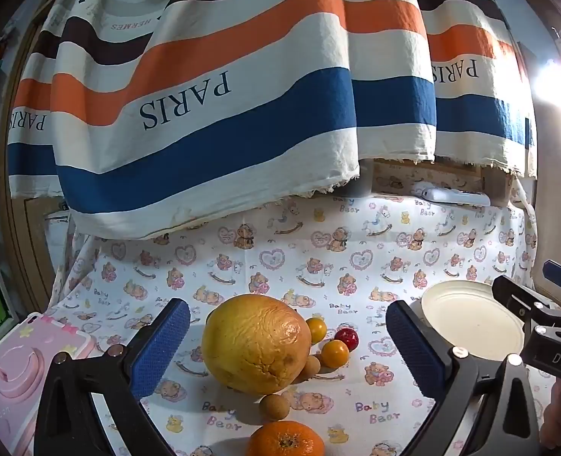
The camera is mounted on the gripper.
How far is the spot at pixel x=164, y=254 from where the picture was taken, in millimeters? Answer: Close to 326 mm.
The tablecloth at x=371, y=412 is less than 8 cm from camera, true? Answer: No.
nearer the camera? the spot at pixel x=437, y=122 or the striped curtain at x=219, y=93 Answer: The striped curtain at x=219, y=93 is nearer.
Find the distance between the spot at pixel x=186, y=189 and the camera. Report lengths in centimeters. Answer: The depth is 25.1 cm.
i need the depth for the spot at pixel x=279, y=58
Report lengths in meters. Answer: Estimated at 0.209 m.
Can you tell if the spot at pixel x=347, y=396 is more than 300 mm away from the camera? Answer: No.
